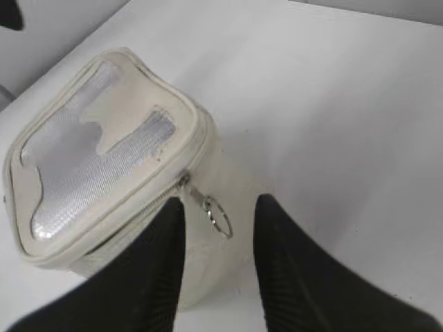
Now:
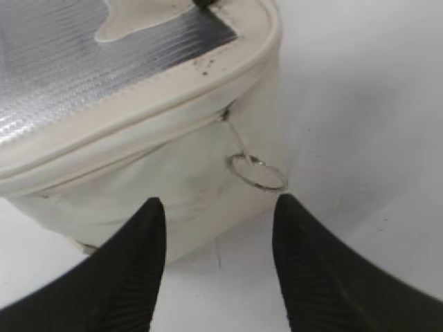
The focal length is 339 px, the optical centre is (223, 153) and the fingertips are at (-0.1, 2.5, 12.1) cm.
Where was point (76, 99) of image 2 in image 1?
[97, 190]
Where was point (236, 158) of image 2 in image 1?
[208, 206]
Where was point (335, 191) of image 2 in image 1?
[313, 212]
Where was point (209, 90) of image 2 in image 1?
[161, 169]
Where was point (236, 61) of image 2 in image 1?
[175, 147]
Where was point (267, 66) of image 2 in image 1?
[204, 142]
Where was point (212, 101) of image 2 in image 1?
[166, 175]
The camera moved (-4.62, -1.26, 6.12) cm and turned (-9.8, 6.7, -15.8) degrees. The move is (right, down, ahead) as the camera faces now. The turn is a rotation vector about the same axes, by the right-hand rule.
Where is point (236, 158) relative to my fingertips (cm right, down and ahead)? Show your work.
In image 1: (208, 206)
Lens distortion: small
Corrected for the turn = (208, 206) rotated by (9.8, -6.7, 15.8) degrees = (163, 137)
Parallax in x = 163 - 236 = -73 px
Pixels from centre = 163 - 223 = -60 px
Depth = (focal length × move right - pixels from centre × move ahead) / parallax = (339 × (-4.62) - (-60) × 6.12) / (-73) = (-1566.18 - (-367.2)) / (-73) = -1198.98 / (-73) = 16.4 cm
Right of the camera = (x - centre x) × depth / focal length = (236 - 223) × 16.4 / 339 = 0.6 cm
Down from the camera = (y - centre y) × depth / focal length = (158 - 153) × 16.4 / 339 = 0.2 cm
From the fingertips = (right, down, depth) - fingertips = (0.6, 0.2, 16.4) - (-0.1, 2.5, 12.1) = (0.7, -2.3, 4.3) cm
Between the fingers? no
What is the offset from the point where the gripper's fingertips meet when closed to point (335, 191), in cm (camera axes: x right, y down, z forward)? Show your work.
In image 1: (313, 212)
Lens distortion: small
Corrected for the turn = (313, 212) rotated by (9.8, -6.7, 15.8) degrees = (260, 169)
Parallax in x = 260 - 335 = -75 px
Pixels from centre = 260 - 223 = 37 px
Depth = (focal length × move right - pixels from centre × move ahead) / parallax = (339 × (-4.62) - 37 × 6.12) / (-75) = (-1566.18 - 226.44) / (-75) = -1792.62 / (-75) = 23.9 cm
Right of the camera = (x - centre x) × depth / focal length = (335 - 223) × 23.9 / 339 = 7.9 cm
Down from the camera = (y - centre y) × depth / focal length = (191 - 153) × 23.9 / 339 = 2.7 cm
From the fingertips = (right, down, depth) - fingertips = (7.9, 2.7, 23.9) - (-0.1, 2.5, 12.1) = (8.0, 0.2, 11.8) cm
Between the fingers? no
